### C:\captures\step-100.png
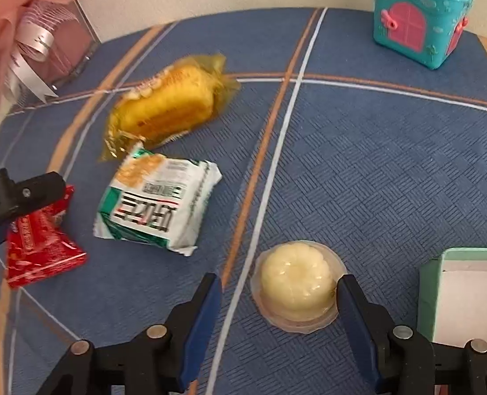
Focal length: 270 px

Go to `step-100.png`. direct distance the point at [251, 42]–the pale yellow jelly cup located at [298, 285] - 0.234 m
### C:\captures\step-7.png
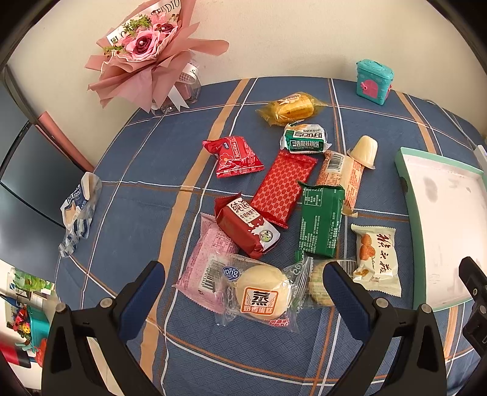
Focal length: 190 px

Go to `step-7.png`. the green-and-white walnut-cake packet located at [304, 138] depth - 0.238 m
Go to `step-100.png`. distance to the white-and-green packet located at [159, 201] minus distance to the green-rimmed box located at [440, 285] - 0.061 m
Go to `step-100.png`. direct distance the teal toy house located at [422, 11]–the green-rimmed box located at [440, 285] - 0.197 m
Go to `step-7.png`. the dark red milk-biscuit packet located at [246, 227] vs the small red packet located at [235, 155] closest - the dark red milk-biscuit packet
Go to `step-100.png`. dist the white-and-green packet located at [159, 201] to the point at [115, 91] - 0.197 m
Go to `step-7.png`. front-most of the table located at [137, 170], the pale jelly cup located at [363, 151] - the pale jelly cup
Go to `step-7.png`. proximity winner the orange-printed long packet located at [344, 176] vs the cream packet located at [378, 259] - the cream packet
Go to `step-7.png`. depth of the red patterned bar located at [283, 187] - 0.239 m
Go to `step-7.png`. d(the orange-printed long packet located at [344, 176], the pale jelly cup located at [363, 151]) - 0.060 m
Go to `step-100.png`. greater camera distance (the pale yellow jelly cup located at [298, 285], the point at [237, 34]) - the point at [237, 34]
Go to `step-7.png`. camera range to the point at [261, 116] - 0.327 m
